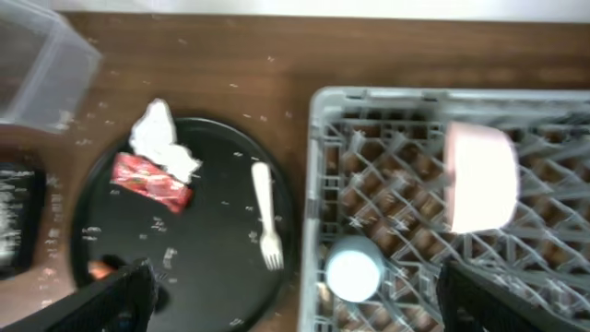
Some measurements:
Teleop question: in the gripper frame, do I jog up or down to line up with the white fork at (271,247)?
Go down.

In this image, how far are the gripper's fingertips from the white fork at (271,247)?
35.0 cm in a straight line.

